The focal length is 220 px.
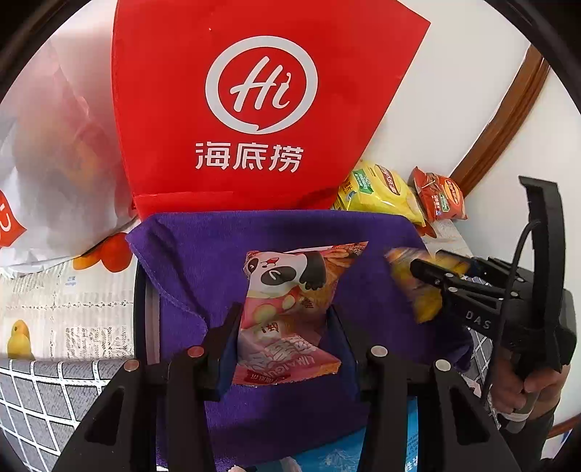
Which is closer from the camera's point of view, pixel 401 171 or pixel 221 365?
pixel 221 365

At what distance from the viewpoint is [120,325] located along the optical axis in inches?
5.84

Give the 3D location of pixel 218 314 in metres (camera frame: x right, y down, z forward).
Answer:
(-0.058, 0.053, 0.179)

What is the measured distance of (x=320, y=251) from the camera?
10.4cm

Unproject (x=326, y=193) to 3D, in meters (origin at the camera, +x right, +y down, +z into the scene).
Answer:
(0.045, -0.066, 0.239)

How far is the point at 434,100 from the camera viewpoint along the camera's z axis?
260 mm

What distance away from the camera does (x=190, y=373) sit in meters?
0.062

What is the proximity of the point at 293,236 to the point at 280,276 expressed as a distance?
0.147 m

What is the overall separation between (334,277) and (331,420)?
0.123 metres

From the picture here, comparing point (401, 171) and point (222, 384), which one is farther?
point (401, 171)

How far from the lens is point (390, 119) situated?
29.4cm

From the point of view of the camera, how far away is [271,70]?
11.9 cm

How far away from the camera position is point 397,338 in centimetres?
20.5

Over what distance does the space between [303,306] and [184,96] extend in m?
0.157

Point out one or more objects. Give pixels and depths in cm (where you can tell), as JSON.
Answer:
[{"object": "purple towel", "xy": [203, 261], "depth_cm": 20.3}, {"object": "white plastic bag", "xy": [55, 163]}]

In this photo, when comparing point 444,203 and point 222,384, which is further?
point 444,203

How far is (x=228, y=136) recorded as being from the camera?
158 millimetres

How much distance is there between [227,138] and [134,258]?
14.8 cm
